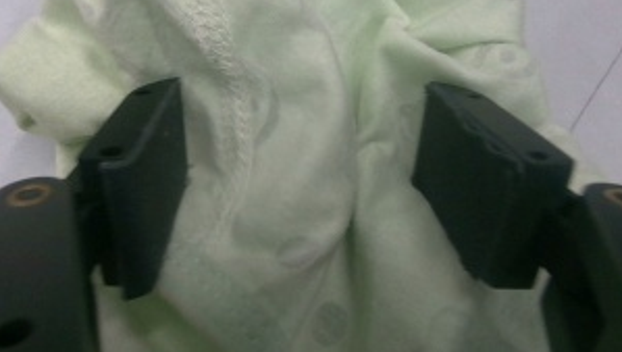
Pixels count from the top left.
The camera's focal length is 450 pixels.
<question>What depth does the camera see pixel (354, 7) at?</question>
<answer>9.5 centimeters</answer>
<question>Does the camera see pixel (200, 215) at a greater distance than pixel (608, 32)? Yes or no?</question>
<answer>no</answer>
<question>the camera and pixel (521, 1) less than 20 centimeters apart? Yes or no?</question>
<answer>yes</answer>
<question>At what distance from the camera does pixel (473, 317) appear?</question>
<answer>8.0 centimeters</answer>
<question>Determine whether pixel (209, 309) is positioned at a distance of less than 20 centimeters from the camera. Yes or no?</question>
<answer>yes</answer>
